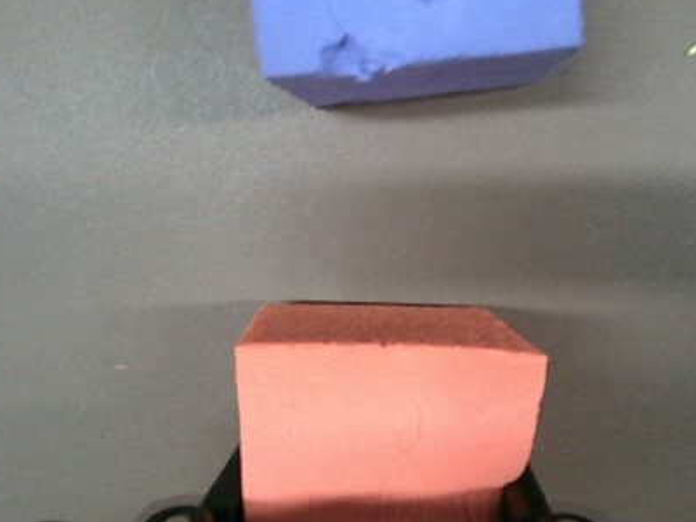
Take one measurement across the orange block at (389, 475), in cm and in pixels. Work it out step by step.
Real size ~ 5.2 cm
Endpoints: (243, 475), (518, 475)
Apparent size = 518 - 243 = 275 px
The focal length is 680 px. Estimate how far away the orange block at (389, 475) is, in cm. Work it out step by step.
Distance = focal length * real size / apparent size = 680 * 5.2 / 275 = 12.9 cm
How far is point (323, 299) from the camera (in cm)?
19.0
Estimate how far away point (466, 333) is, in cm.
14.2
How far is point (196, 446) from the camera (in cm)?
19.5
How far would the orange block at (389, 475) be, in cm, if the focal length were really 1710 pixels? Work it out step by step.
Distance = focal length * real size / apparent size = 1710 * 5.2 / 275 = 32.3 cm
